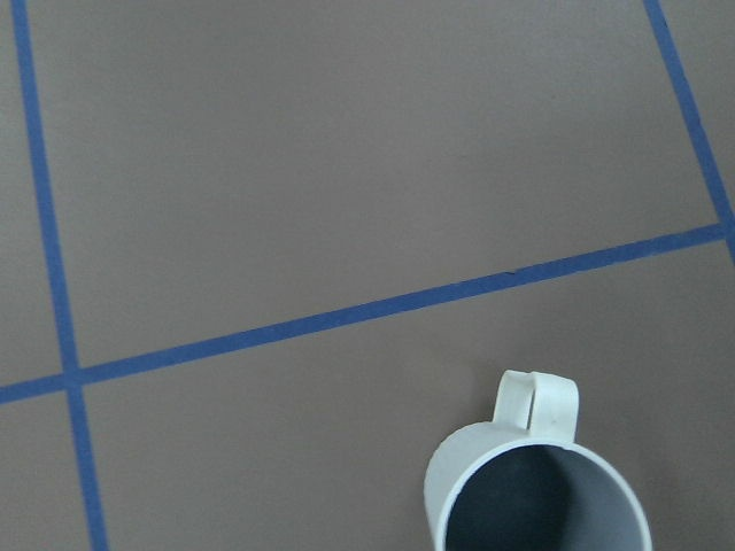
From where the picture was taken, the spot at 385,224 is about 32.5 cm away.
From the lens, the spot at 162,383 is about 31.4 cm away.
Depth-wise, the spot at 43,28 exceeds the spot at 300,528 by 5.1 cm.
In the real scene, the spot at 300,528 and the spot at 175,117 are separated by 26.0 cm, point to point.
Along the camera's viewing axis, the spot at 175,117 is 33.9 cm out.
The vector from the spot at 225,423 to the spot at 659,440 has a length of 24.8 cm.
